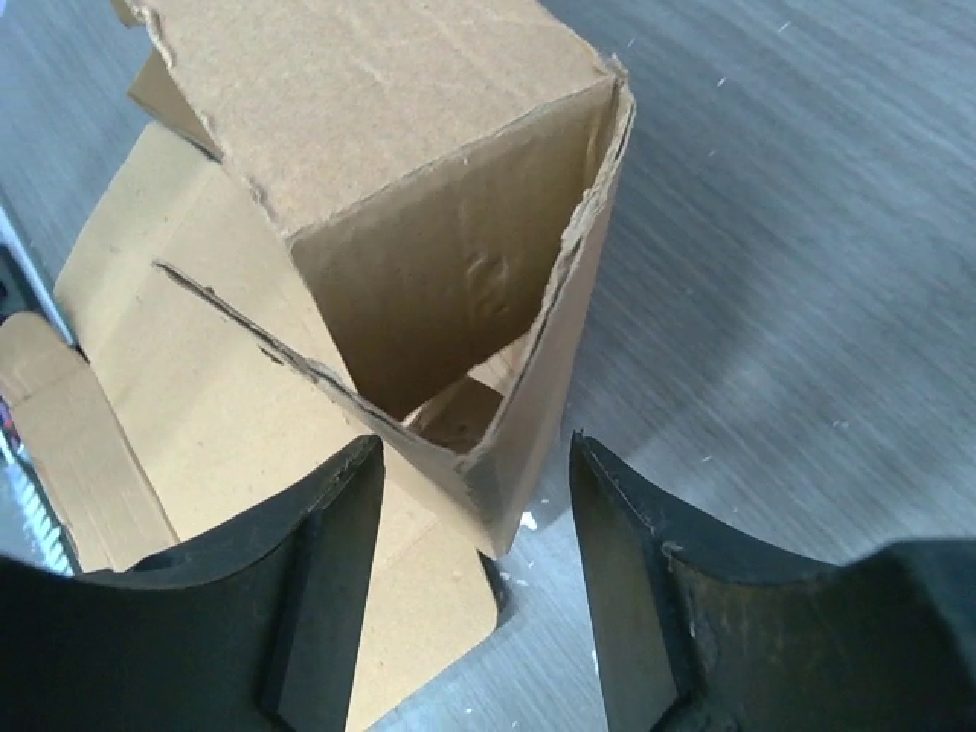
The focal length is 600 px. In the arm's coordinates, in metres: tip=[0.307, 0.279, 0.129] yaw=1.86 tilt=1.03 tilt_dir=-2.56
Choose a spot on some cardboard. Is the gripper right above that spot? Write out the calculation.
Cardboard: pixel (424, 151)
Where the gripper would land: (593, 436)
Error right in the image ≈ 0.025 m (measured in the arm's xy plane; from this camera angle, the point appears left of the landing spot)
Error up in the image ≈ 0.043 m
Image right, in the arm's axes = (cos(yaw), sin(yaw)) = (cos(1.86), sin(1.86)) = (-0.285, 0.958)
Image up, in the arm's axes = (-sin(yaw), cos(yaw)) = (-0.958, -0.285)
Move = error right · image right + error up · image up = 0.025 · (-0.285, 0.958) + 0.043 · (-0.958, -0.285) = (-0.048, 0.012) m
Target = tip + move = (0.307, 0.279) + (-0.048, 0.012) = (0.259, 0.291) m
Length of the move = √((-0.048)² + 0.012²) = 0.049 m
Lined up (within 0.02 m)? 0.049 ≥ 0.02, so no
